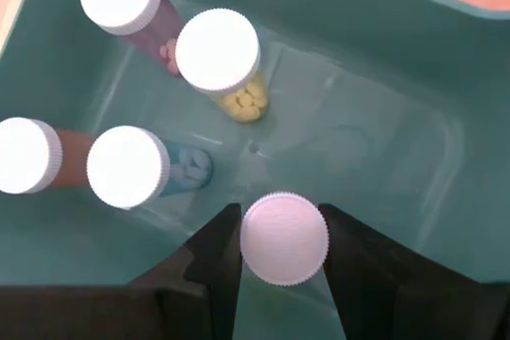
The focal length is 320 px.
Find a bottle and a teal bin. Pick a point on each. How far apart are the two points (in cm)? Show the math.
Bottle: pixel (217, 41), depth ≈ 9.9 cm
Teal bin: pixel (410, 131), depth ≈ 15.0 cm
Offset in the image plane ≈ 8.8 cm
Depth offset = 15.0 - 9.9 = 5.1 cm
Total distance = √(offset in the image plane² + depth offset²) = √(8.8² + 5.1²) = 10.2 cm
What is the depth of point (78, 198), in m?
0.161
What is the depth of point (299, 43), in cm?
15.7
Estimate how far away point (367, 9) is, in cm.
12.1
